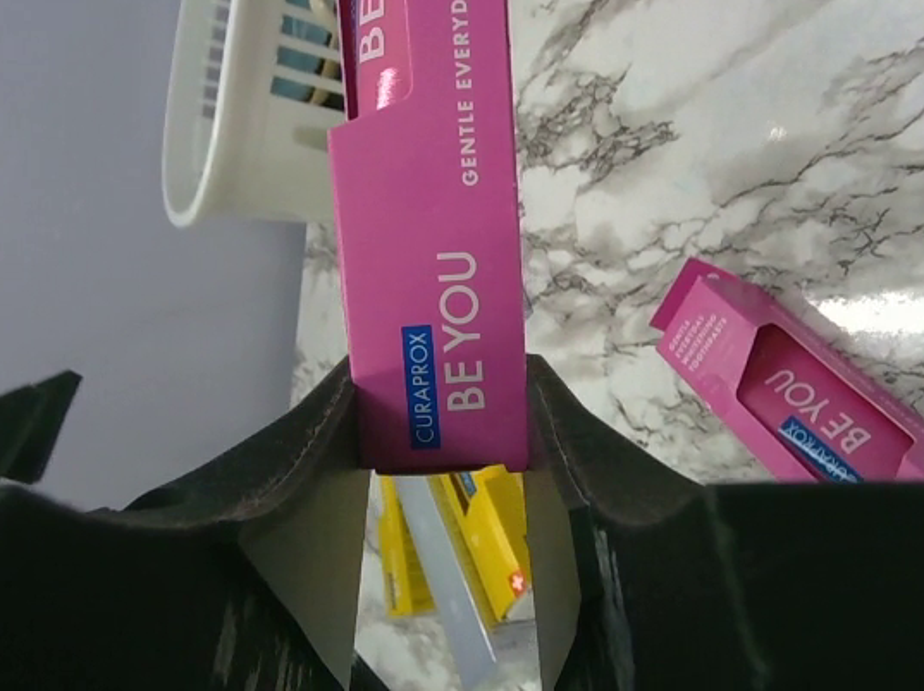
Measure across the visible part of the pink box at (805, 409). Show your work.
Actual size ≈ 4.7 cm
Edge pixels: (762, 463), (845, 360)
Size in pixels = sqrt((845 - 762)^2 + (463 - 360)^2) = 132 px
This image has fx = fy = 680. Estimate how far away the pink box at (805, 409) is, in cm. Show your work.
Depth = focal length * actual size / size in pixels = 680 * 4.7 / 132 = 24.2 cm
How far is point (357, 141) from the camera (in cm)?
11.5
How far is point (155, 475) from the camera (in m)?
0.729
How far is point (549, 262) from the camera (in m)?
0.397
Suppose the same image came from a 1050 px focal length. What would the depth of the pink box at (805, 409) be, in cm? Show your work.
Depth = focal length * actual size / size in pixels = 1050 * 4.7 / 132 = 37.4 cm
